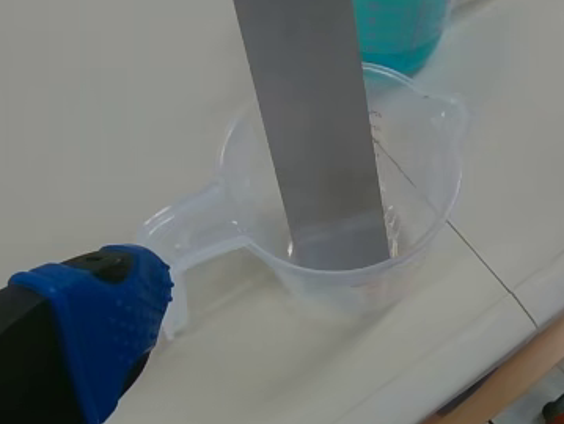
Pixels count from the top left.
As for pixel (344, 44) and pixel (357, 281), the farther away is pixel (357, 281).
Pixel (470, 179) lies at a distance from pixel (357, 281) of about 0.092 m.
The 3D distance between pixel (344, 44) and pixel (29, 423) comes to 0.194 m.
In the depth comparison of pixel (29, 423) and pixel (135, 423), the closer one is pixel (29, 423).
The depth at pixel (285, 278) is 0.302 m.
